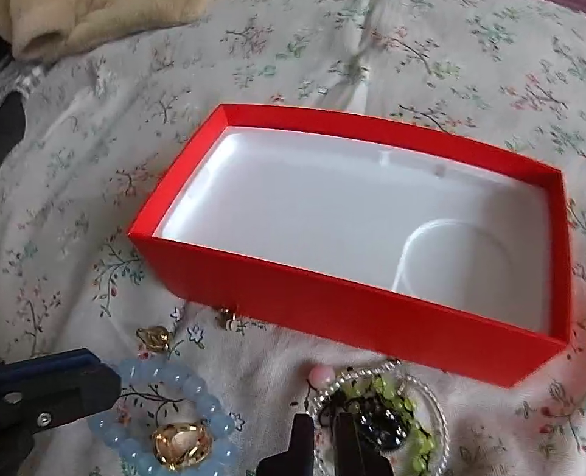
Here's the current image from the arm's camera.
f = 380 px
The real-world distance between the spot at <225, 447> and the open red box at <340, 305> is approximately 8.5 cm.
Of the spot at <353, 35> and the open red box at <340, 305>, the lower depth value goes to the open red box at <340, 305>.
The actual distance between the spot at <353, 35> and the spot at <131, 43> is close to 27.3 cm.
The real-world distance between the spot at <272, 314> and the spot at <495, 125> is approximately 20.4 cm.
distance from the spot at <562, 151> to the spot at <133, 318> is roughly 29.7 cm
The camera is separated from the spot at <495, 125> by 23.4 cm.
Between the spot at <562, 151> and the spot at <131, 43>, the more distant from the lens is the spot at <131, 43>.
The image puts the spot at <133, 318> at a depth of 19.0 cm.
